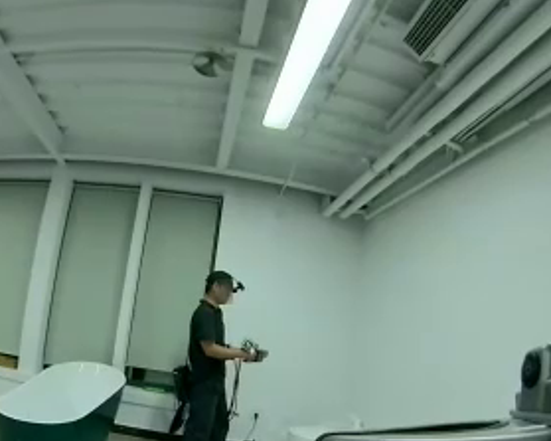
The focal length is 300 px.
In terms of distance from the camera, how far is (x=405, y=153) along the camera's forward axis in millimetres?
2557

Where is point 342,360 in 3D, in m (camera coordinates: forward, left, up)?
(2.924, -0.753, -1.375)

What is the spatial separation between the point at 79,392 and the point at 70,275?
1.331 meters

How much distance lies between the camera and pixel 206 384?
1748 mm

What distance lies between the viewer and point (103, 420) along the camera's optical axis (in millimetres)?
1443

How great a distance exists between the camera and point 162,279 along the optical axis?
2840 mm

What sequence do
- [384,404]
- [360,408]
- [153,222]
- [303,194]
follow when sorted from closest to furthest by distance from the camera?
[384,404]
[360,408]
[153,222]
[303,194]

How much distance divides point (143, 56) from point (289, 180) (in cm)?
179.6

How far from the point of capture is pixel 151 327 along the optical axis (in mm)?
2635

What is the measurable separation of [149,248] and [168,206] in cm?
51.1

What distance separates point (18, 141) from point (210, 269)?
2.573m

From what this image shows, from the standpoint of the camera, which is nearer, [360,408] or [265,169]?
[360,408]

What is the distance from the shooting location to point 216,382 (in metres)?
1.787

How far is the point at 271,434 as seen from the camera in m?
2.446

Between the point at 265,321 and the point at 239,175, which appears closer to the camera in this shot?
the point at 265,321

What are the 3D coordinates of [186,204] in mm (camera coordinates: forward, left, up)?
(3216, 934, 198)

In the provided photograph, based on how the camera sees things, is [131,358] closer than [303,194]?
Yes

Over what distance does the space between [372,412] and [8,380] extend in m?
3.589

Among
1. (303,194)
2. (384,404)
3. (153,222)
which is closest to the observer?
(384,404)

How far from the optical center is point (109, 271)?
2707mm

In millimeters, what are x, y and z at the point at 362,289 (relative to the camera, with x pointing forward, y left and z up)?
(3212, -933, -685)

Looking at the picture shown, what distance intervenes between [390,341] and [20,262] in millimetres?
3793

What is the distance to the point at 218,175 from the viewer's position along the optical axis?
331.9 centimetres
